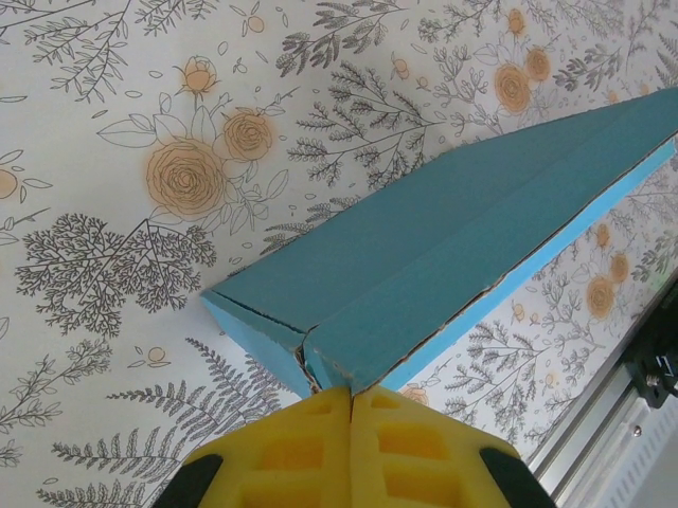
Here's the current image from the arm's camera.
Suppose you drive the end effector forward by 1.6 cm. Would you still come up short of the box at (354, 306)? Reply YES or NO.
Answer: YES
